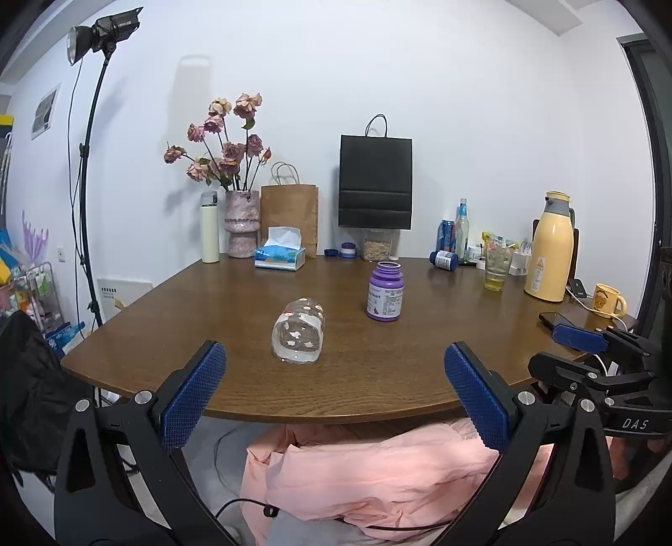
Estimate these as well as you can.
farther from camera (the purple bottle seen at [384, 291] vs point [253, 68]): point [253, 68]
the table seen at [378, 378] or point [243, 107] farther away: point [243, 107]
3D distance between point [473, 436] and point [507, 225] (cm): 113.2
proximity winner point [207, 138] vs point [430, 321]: point [430, 321]
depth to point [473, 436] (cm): 23.9
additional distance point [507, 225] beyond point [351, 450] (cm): 81.2
